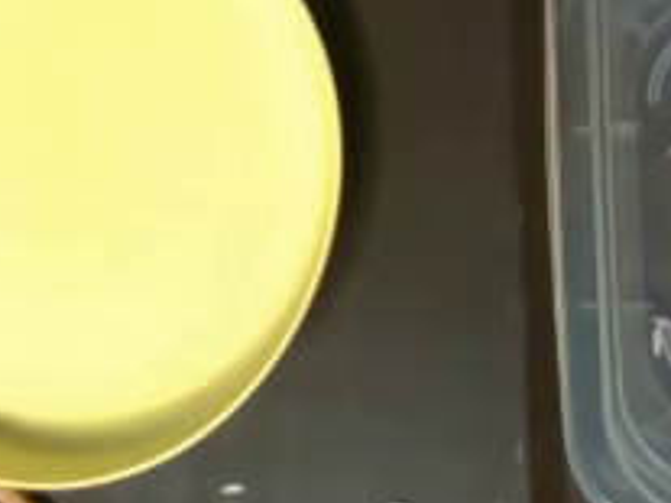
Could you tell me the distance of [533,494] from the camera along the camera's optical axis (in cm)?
28.4

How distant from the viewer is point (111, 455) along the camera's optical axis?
0.305m

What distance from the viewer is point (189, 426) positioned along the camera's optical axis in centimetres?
29.6

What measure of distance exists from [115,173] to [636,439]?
0.185m

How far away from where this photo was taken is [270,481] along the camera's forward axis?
11.95 inches

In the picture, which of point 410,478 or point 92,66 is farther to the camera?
point 92,66

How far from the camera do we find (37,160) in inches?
12.91

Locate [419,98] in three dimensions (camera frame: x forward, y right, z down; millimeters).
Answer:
(300, 23, -43)

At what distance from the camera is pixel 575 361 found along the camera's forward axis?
0.614 feet

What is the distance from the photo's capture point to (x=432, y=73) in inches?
11.78

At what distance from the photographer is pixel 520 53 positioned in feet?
0.958

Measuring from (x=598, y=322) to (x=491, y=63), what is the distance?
0.124 metres

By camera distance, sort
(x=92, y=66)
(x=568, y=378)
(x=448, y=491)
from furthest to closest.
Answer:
(x=92, y=66)
(x=448, y=491)
(x=568, y=378)

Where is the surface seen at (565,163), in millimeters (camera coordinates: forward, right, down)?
(192, 40, -16)

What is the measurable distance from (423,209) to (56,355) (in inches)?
4.74

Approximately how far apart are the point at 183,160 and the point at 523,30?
0.345ft

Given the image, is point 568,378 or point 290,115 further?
point 290,115

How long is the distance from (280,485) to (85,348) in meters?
0.071

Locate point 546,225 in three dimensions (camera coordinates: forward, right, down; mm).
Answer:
(287, 54, -8)

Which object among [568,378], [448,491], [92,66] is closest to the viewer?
[568,378]

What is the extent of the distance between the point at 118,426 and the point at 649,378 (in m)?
0.147

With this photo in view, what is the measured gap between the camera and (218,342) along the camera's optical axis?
1.007ft
